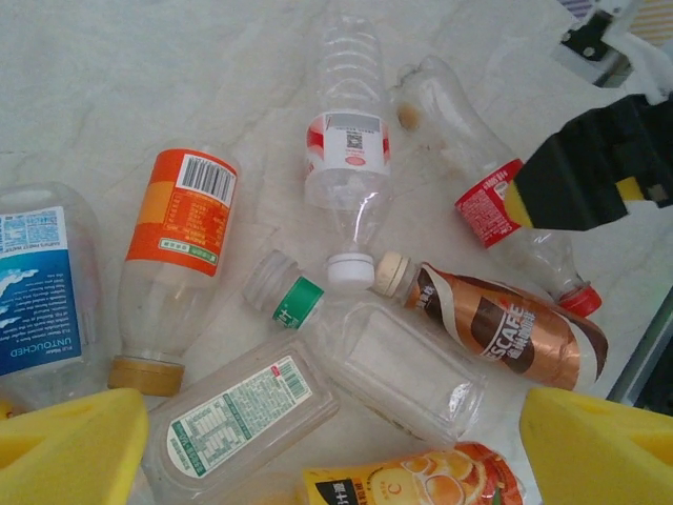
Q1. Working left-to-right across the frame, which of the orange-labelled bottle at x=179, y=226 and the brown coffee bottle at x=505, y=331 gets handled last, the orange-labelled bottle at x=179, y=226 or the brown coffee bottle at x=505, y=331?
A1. the brown coffee bottle

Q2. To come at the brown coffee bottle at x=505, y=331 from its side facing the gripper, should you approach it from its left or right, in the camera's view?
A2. left

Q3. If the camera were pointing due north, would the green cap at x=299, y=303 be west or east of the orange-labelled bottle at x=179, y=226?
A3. east

